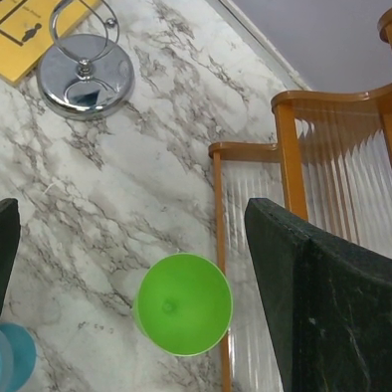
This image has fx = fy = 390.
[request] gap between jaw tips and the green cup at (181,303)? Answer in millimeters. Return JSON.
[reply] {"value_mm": 313}
